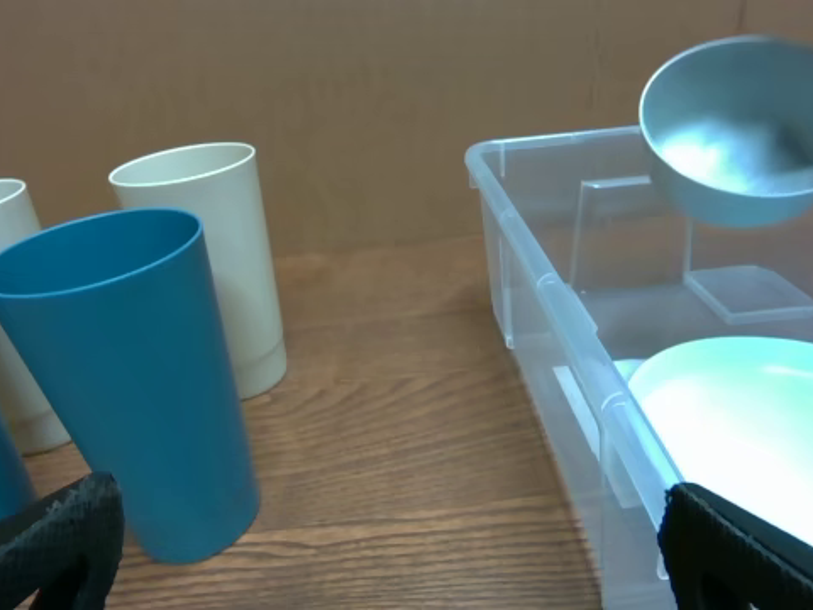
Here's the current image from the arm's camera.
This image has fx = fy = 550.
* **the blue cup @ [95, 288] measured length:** 7 inches
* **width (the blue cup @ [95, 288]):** 3 inches
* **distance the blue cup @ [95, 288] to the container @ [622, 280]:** 16 inches
